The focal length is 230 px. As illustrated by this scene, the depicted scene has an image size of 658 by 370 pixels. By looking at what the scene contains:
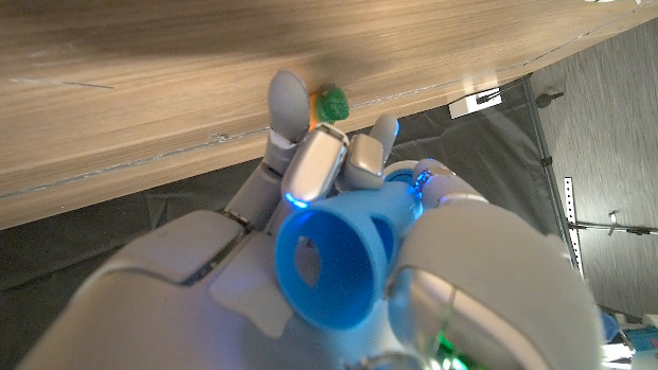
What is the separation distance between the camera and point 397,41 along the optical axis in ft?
0.610

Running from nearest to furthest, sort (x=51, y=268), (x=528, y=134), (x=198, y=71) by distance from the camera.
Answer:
1. (x=198, y=71)
2. (x=51, y=268)
3. (x=528, y=134)

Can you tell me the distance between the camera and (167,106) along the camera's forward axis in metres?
0.168

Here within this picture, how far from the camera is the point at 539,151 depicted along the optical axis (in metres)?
0.997

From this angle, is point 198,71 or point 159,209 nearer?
point 198,71

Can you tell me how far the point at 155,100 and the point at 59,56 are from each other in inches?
2.33

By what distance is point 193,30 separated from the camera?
0.105 meters

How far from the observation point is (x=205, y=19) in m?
0.101

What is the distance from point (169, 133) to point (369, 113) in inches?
13.35

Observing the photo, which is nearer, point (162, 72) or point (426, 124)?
point (162, 72)

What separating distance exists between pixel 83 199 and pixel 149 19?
460mm

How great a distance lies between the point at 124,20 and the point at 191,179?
0.488 meters

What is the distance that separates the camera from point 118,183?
1.200 ft

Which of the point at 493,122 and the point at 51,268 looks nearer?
the point at 51,268

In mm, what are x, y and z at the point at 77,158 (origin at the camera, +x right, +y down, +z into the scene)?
(-233, -23, 213)

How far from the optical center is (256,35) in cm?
12.3

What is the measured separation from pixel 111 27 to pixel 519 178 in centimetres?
120.5

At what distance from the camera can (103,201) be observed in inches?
17.99

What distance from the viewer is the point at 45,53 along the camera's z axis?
9.1cm

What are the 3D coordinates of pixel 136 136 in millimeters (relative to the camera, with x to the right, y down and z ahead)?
(-171, -40, 205)

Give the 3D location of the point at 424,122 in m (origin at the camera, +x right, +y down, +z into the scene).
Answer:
(0.309, -0.187, 0.776)

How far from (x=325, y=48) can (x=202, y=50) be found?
0.076 metres

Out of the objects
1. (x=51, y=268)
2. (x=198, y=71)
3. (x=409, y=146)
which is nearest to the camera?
(x=198, y=71)
